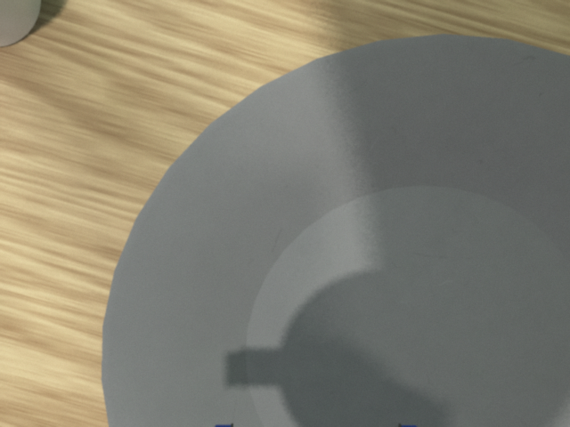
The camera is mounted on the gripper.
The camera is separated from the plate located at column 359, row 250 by 179 mm.
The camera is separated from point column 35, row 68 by 175 mm.
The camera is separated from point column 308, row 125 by 161 mm.
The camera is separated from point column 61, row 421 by 195 mm.
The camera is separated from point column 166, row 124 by 178 mm.
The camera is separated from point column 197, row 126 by 177 mm.
